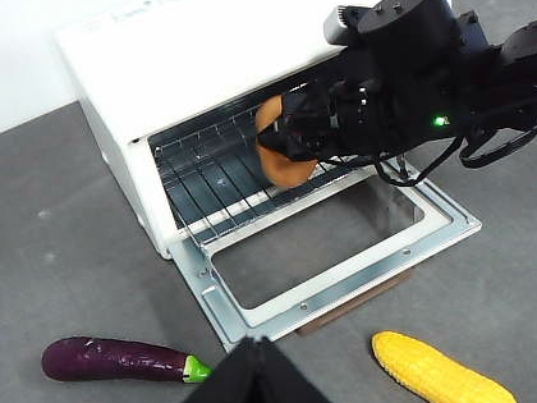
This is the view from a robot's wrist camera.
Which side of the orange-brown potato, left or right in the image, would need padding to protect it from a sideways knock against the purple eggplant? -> left
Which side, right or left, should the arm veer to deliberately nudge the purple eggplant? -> left
